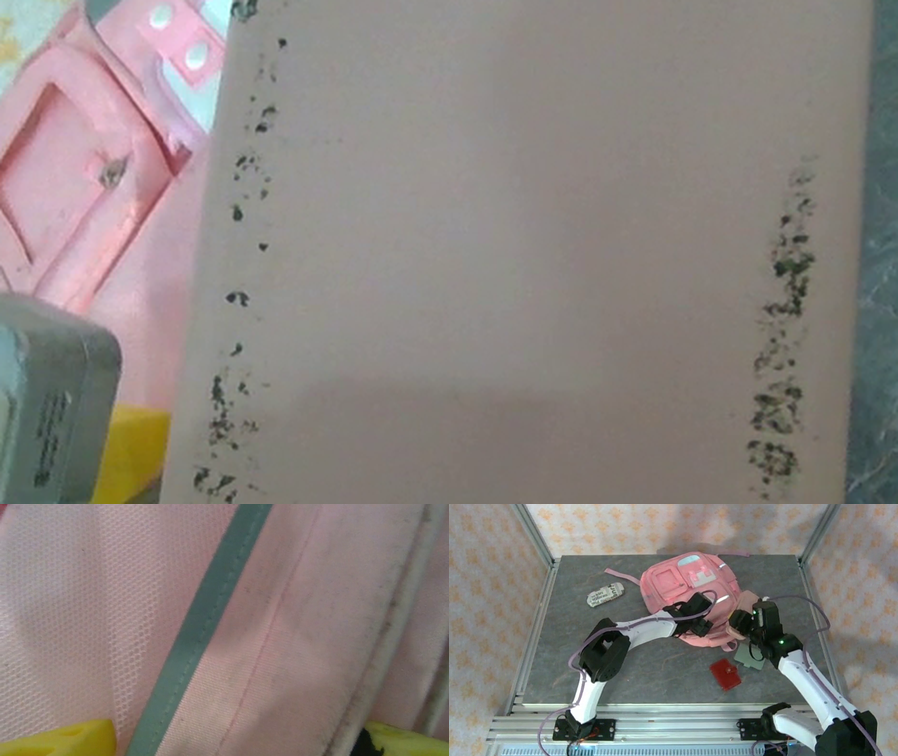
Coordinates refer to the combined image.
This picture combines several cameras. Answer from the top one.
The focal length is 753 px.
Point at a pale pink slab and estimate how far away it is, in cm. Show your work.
Position in the image: (517, 355)
Opposite edges: (190, 317), (852, 353)
Size in the image = √((852 - 190)² + (353 - 317)²) = 663 px
Actual size ≈ 6.1 cm
Distance = focal length · actual size / size in the image = 753 · 6.1 / 663 = 6.9 cm
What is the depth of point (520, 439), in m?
0.067
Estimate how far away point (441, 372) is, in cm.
6.9
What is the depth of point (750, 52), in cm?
6.9
